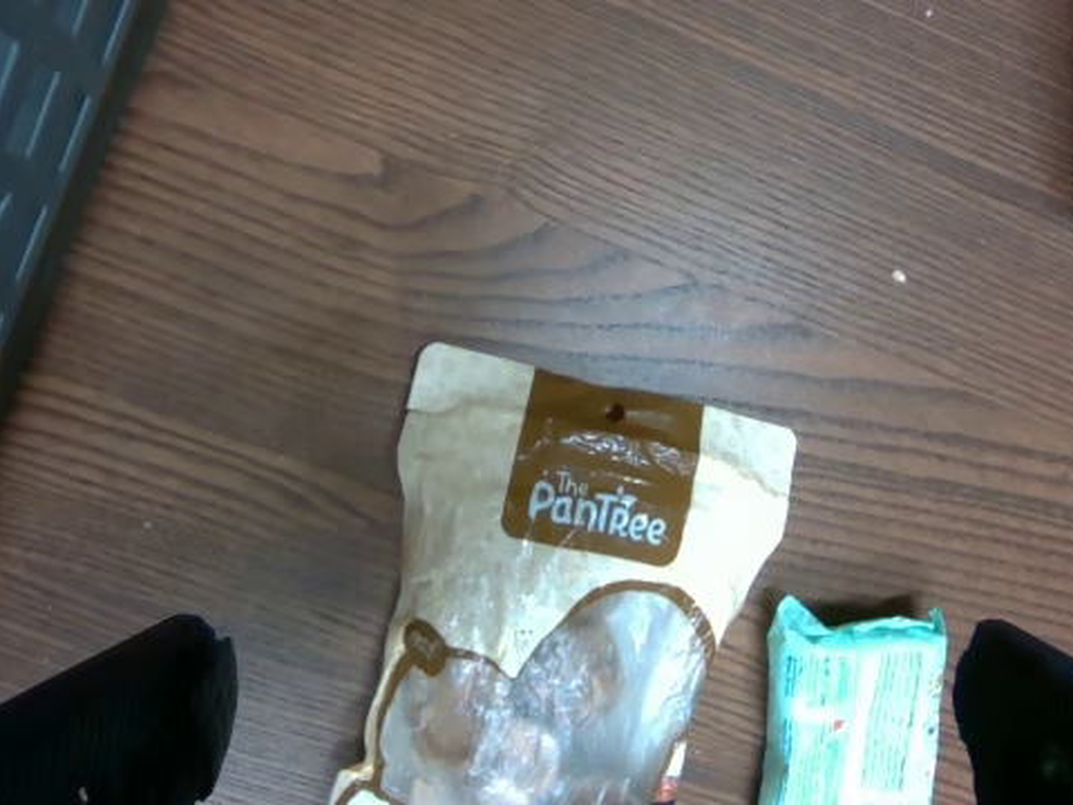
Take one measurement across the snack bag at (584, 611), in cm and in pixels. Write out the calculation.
True span: about 12.5 cm
Endpoints: (403, 577), (717, 637)
Span in pixels = sqrt((717 - 403)^2 + (637 - 577)^2) = 320 px
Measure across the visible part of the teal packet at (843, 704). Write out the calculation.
True span: about 6.9 cm
Endpoints: (770, 700), (937, 711)
Span in pixels = sqrt((937 - 770)^2 + (711 - 700)^2) = 167 px
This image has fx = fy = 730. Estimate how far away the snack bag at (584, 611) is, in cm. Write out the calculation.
Distance from the camera = focal length * true span / span in pixels = 730 * 12.5 / 320 = 28.5 cm
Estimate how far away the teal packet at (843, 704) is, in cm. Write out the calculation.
Distance from the camera = focal length * true span / span in pixels = 730 * 6.9 / 167 = 30.2 cm
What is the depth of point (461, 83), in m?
0.283
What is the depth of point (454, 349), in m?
0.280
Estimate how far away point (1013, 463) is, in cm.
32.3
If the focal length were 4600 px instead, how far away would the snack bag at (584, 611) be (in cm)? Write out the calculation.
Distance from the camera = focal length * true span / span in pixels = 4600 * 12.5 / 320 = 179.7 cm
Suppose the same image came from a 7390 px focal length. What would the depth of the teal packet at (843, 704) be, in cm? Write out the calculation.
Distance from the camera = focal length * true span / span in pixels = 7390 * 6.9 / 167 = 305.3 cm
